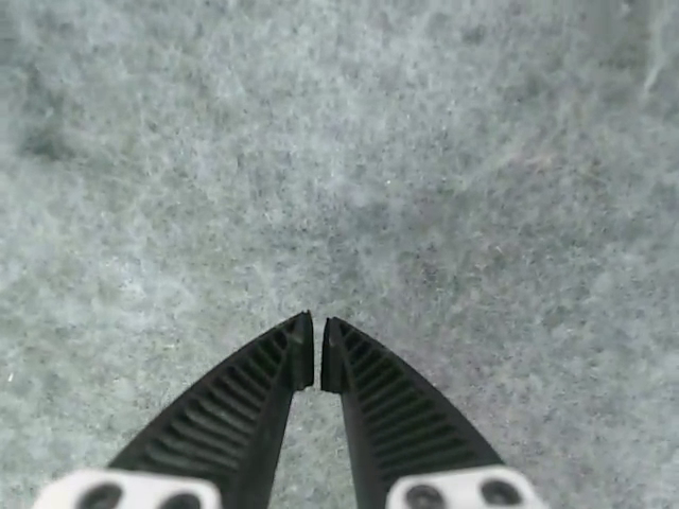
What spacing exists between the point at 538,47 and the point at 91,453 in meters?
0.175

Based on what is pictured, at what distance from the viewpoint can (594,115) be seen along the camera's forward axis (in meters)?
0.130

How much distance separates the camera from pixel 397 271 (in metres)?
0.138

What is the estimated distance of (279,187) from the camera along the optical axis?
0.133 metres

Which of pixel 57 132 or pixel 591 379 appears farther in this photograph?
pixel 591 379

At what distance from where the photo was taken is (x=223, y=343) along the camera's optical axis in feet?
0.461

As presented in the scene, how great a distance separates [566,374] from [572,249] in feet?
0.129

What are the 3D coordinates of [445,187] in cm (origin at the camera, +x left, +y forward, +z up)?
(-2.7, 13.4, 1.9)

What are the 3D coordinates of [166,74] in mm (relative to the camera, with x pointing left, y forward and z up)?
(48, 126, 47)

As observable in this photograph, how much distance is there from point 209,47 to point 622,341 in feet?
0.476

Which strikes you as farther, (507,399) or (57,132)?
(507,399)

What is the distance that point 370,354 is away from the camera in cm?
11.3

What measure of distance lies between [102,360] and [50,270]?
0.097 feet

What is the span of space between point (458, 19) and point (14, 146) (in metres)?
0.122

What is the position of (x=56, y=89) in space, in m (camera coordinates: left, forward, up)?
(0.077, 0.125, 0.043)

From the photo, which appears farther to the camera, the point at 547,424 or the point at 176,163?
the point at 547,424

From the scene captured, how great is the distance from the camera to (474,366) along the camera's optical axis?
14.5 cm

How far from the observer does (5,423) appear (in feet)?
0.474

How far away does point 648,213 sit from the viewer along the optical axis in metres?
0.137

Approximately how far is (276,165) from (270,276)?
0.102 feet

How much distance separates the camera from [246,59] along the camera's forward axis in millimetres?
126
